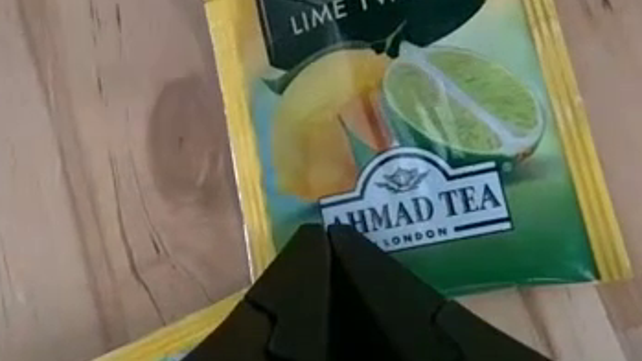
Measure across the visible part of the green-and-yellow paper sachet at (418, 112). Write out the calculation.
Physical size ~ 6.5 cm
Edge pixels: (235, 165), (571, 69)
Size in the image = sqrt((571 - 235)**2 + (165 - 69)**2) = 349 px
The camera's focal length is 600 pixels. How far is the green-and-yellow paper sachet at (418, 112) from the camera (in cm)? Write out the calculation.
Depth = focal length * physical size / size in the image = 600 * 6.5 / 349 = 11.2 cm
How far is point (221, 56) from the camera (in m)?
0.126
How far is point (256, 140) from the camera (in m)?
0.120
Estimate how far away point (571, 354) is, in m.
0.101
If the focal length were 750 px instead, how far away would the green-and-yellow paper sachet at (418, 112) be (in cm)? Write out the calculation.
Depth = focal length * physical size / size in the image = 750 * 6.5 / 349 = 14.0 cm
